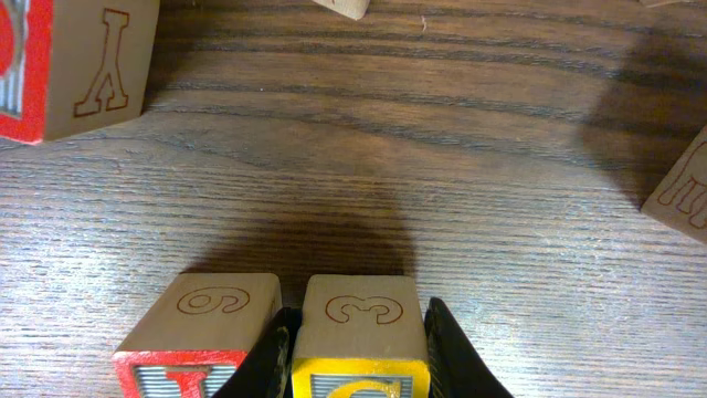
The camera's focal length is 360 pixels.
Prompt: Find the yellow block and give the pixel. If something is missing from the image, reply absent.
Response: (359,332)

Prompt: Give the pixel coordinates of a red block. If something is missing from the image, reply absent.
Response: (210,326)

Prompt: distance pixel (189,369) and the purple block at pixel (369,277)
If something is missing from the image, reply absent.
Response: absent

